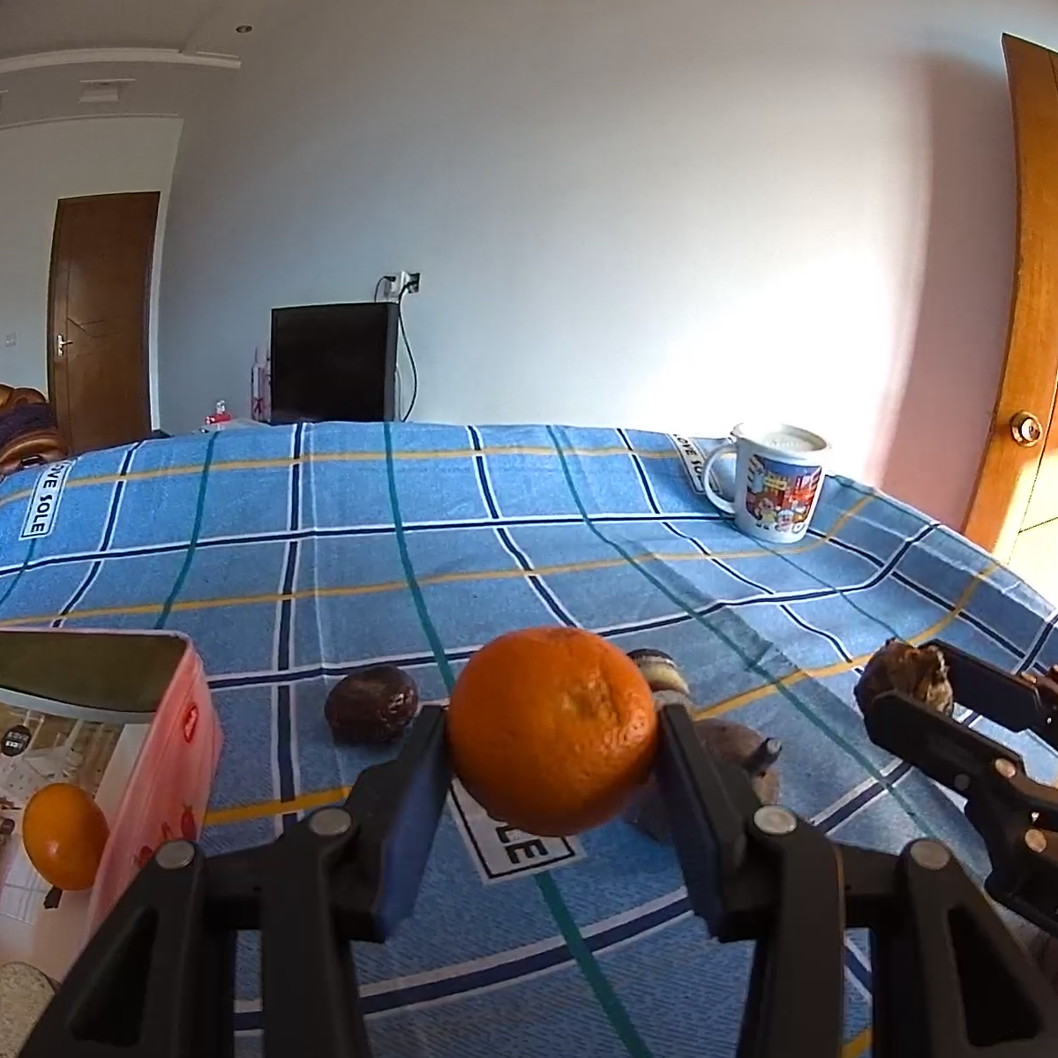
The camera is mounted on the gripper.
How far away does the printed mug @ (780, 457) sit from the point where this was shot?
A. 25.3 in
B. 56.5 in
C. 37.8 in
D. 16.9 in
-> D
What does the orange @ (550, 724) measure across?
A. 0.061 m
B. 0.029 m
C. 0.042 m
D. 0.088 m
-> C
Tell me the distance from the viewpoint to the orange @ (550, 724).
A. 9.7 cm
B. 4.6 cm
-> A
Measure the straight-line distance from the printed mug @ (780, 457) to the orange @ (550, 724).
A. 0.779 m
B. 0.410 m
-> B
